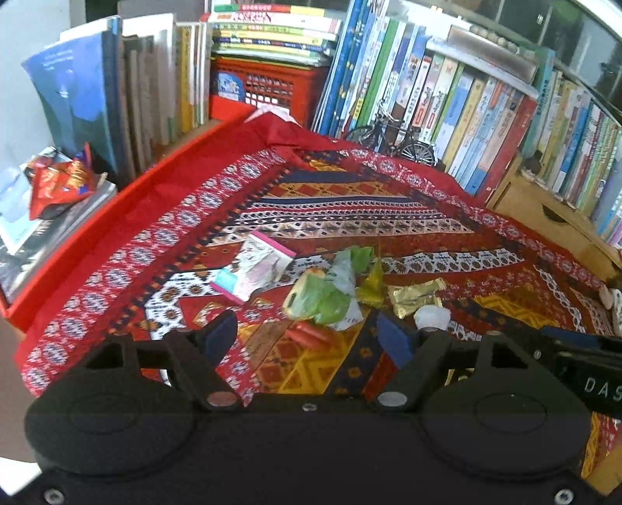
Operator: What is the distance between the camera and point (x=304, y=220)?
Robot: around 38 cm
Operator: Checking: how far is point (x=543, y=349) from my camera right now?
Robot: around 12 cm
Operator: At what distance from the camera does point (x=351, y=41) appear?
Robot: around 38 cm
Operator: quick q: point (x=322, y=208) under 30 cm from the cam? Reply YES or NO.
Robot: NO
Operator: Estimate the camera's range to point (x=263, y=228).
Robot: around 36 cm
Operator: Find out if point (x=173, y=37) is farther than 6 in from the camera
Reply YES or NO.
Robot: YES
